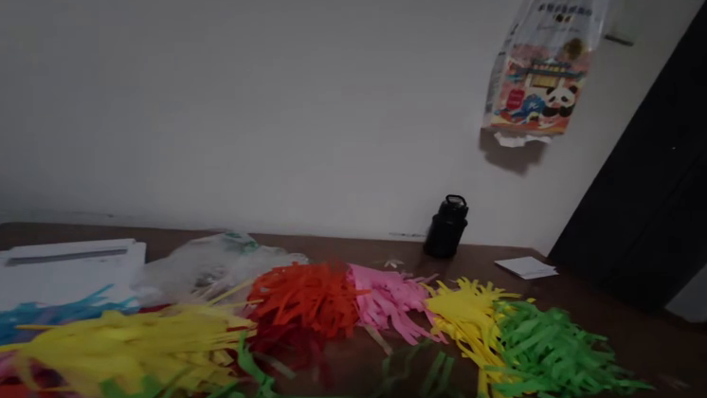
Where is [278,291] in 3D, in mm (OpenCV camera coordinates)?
(-108, 177, 437)

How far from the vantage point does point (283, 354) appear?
14.02 inches

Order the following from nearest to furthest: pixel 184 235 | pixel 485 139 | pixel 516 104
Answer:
pixel 516 104, pixel 485 139, pixel 184 235

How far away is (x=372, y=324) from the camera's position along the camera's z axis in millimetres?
421

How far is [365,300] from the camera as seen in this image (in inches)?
17.87

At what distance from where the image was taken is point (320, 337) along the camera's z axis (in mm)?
386

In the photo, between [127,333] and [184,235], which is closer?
[127,333]

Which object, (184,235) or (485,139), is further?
(184,235)

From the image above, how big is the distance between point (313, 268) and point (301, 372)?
212mm

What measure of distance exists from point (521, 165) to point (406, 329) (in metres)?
0.660

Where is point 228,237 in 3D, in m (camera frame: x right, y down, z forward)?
(-0.208, 0.091, 0.550)

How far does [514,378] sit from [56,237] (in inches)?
110.14

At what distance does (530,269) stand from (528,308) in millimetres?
336

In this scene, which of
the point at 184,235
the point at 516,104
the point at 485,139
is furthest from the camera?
the point at 184,235

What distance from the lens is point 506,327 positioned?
39.8cm

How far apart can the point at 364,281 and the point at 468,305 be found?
19.5cm

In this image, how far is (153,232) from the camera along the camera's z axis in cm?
112.1

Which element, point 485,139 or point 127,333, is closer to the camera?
point 127,333

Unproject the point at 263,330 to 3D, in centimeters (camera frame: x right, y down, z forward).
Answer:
(-11.3, 21.6, 36.7)

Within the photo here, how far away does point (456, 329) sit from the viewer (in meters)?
0.410

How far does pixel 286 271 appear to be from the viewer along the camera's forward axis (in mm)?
492

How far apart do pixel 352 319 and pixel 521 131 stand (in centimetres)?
64.0

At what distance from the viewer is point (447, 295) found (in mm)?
518
